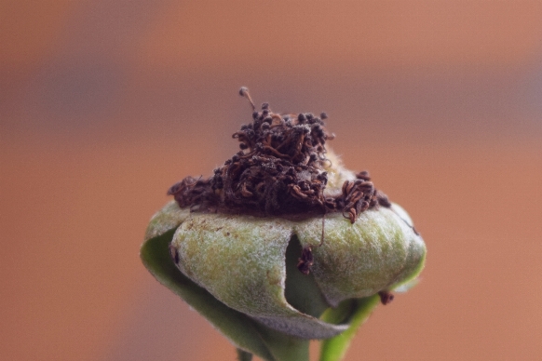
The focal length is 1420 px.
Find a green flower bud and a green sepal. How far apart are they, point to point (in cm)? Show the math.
Green flower bud: at (282, 236), depth ~ 8.4 cm
Green sepal: at (203, 300), depth ~ 8.8 cm
Gap in the image plane ~ 0.7 cm
Depth gap = 8.8 - 8.4 = 0.4 cm
Straight-line distance = sqrt(gap in the image plane**2 + depth gap**2) = sqrt(0.7**2 + 0.4**2) = 0.8 cm
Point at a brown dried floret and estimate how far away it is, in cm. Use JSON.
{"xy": [277, 173], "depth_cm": 8.4}
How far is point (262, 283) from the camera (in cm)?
8.3
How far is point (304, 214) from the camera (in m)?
0.085
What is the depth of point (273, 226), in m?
0.084
